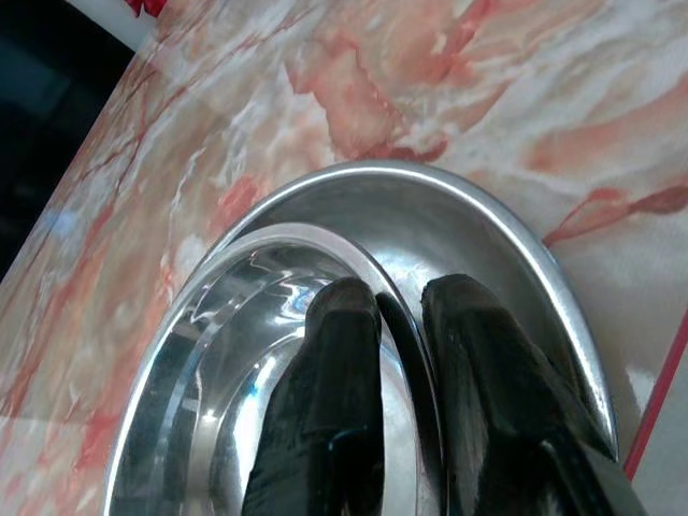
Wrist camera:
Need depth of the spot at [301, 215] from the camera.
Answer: It's 173 millimeters away.
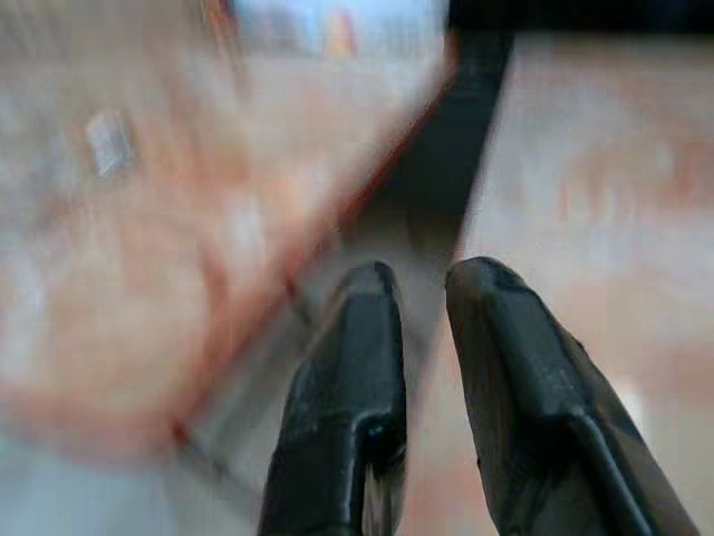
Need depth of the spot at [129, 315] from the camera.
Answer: It's 287 millimeters away.
